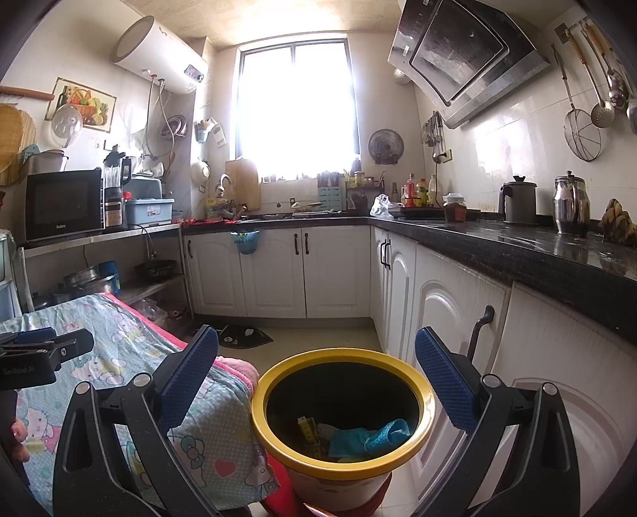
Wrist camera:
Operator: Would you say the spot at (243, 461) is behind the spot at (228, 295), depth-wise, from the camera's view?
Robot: No
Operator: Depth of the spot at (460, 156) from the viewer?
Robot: From the lens, the spot at (460, 156) is about 47.6 in away.
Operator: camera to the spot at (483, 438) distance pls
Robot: In camera coordinates, the spot at (483, 438) has a depth of 1.5 in.
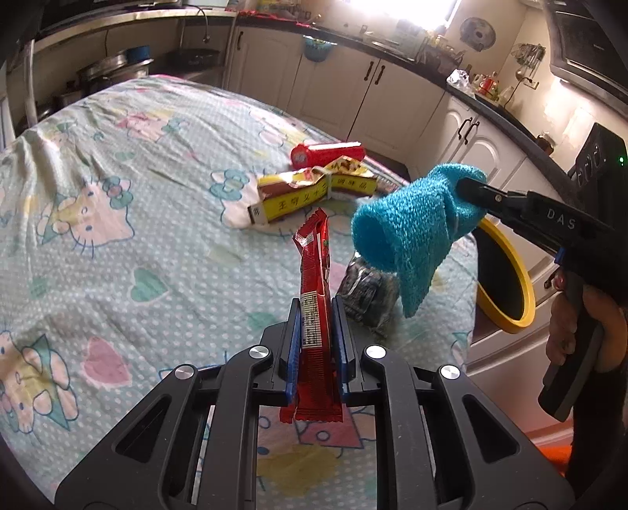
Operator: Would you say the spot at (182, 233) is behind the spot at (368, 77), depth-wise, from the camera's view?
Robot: No
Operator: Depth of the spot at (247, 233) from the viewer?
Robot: From the lens, the spot at (247, 233) is about 7.3 in away.
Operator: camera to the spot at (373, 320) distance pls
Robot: In camera coordinates, the spot at (373, 320) has a depth of 6.3 in.
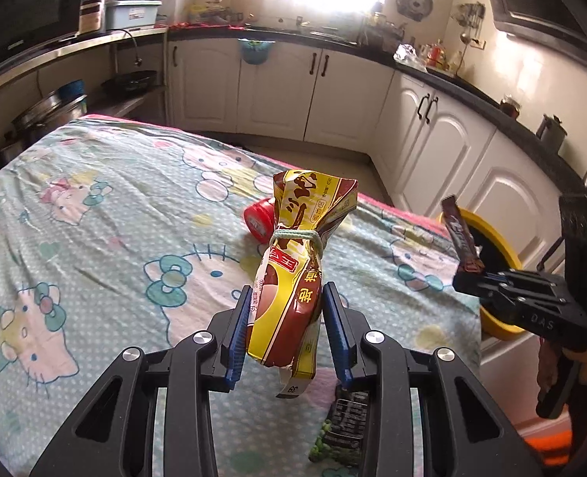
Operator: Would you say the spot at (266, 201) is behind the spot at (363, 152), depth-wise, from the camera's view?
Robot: No
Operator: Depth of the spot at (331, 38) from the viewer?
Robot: From the lens, the spot at (331, 38) is about 40.3 in away.
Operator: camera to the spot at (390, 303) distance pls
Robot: In camera coordinates, the spot at (390, 303) has a depth of 7.2 in.
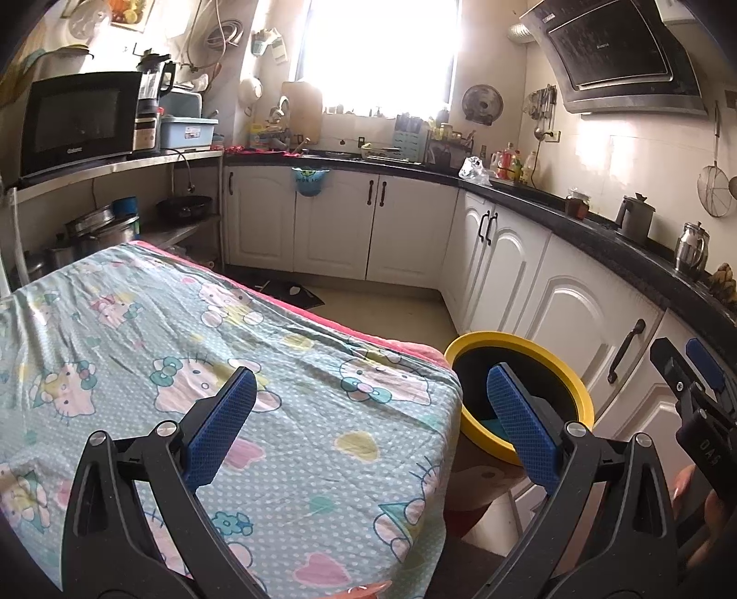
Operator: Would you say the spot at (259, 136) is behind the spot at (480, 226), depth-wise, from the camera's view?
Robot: Yes
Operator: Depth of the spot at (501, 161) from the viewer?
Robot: From the lens, the spot at (501, 161) is about 56.0 in away.
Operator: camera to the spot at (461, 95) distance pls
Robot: In camera coordinates, the spot at (461, 95) has a depth of 61.6 in.
